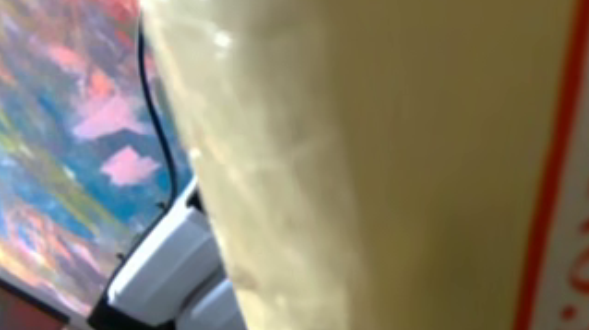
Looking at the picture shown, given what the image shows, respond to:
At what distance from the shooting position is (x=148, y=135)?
49.78 inches

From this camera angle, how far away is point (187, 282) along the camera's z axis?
48.5 cm

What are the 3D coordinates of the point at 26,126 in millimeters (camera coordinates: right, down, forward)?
(-541, -80, 1352)

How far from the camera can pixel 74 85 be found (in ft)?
4.06

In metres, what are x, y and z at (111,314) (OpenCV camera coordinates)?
(-0.147, 0.123, 0.526)

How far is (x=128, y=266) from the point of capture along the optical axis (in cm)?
50.0

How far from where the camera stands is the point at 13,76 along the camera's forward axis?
1.27 meters

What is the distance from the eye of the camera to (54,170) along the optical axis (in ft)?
4.66

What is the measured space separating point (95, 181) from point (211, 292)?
0.98m

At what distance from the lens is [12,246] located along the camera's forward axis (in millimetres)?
1662

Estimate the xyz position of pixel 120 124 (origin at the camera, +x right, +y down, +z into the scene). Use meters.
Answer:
(-0.335, -0.080, 1.270)

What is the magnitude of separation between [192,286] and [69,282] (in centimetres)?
137.1

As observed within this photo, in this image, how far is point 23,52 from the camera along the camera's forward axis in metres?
1.22

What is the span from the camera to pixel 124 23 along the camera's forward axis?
3.615 feet
